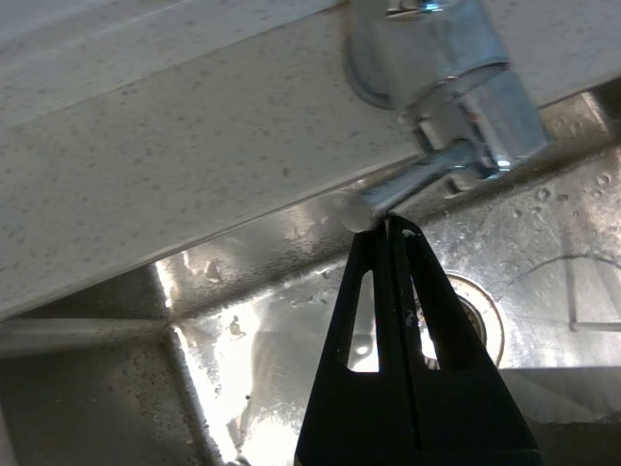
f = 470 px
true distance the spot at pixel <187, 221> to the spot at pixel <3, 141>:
3.9 inches.
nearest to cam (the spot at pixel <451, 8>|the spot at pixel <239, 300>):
The spot at pixel <451, 8>.
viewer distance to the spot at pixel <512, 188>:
16.9 inches.
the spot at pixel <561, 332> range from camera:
16.1 inches.
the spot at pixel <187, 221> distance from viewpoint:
8.7 inches.
